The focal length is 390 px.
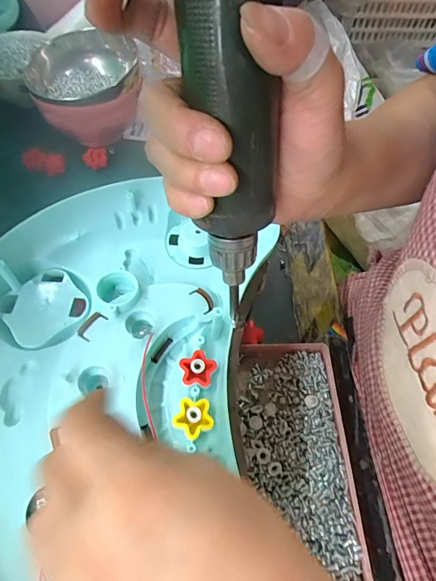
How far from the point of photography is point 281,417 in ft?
0.97

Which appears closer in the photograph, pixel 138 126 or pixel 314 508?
pixel 314 508

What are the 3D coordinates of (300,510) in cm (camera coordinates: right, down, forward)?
(5.4, 14.3, 25.7)

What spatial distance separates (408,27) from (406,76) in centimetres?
34.8

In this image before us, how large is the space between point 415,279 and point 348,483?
0.15m

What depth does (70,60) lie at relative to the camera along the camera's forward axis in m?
0.44

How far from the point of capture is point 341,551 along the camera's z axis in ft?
0.81

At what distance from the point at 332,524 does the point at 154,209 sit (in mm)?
268

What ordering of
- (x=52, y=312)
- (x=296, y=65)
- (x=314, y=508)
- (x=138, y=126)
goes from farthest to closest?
1. (x=138, y=126)
2. (x=52, y=312)
3. (x=314, y=508)
4. (x=296, y=65)

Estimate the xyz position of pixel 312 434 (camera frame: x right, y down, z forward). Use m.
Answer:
(0.069, 0.105, 0.287)

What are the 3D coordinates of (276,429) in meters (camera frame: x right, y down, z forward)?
(0.043, 0.103, 0.292)

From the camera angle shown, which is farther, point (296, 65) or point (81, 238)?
point (81, 238)

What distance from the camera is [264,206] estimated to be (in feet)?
0.58

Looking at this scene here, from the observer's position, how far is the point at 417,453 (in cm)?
20.8

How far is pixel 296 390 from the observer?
307 mm

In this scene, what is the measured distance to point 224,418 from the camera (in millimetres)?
270

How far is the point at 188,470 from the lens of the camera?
0.15 metres

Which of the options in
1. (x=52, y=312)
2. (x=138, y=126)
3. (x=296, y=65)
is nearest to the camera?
(x=296, y=65)

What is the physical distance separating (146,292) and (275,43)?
0.20 meters

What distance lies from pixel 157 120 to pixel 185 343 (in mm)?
179

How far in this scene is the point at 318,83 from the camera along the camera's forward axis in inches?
5.97

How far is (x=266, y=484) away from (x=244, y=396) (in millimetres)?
63

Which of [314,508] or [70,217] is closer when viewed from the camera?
[314,508]
